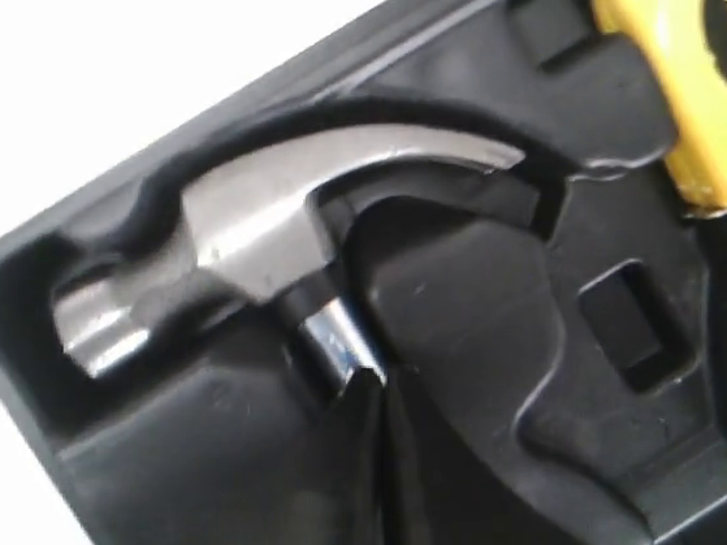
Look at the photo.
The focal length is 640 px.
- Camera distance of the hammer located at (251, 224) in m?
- Looks like 0.13 m.
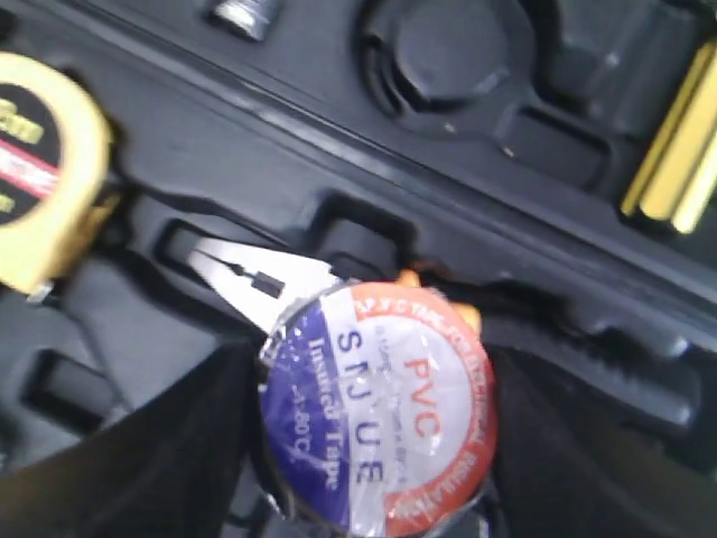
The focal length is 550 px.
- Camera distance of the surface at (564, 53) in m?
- Looks like 0.16 m.
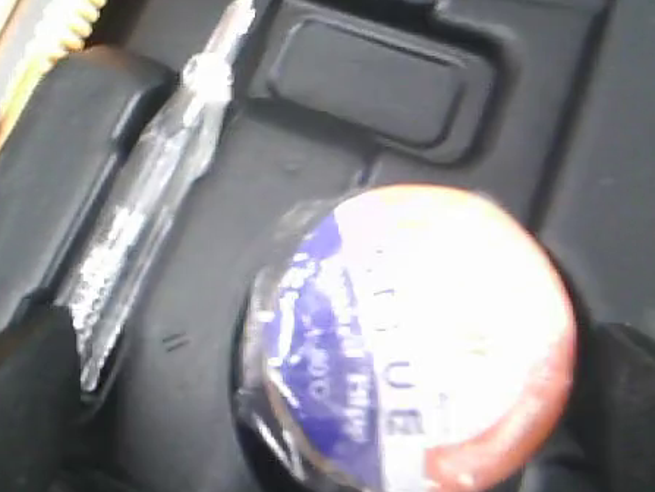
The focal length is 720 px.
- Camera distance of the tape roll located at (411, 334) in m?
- Looks like 0.11 m.
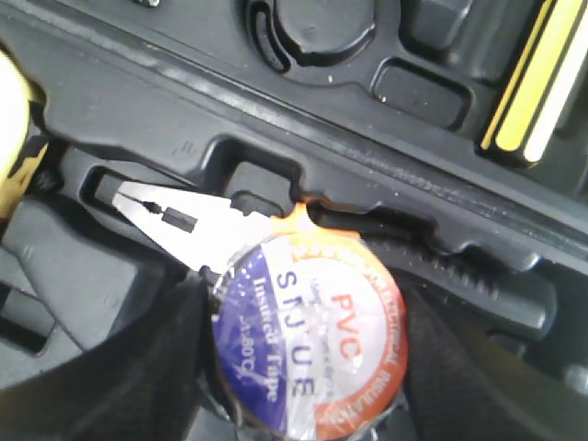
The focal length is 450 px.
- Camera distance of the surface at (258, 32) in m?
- Looks like 0.16 m.
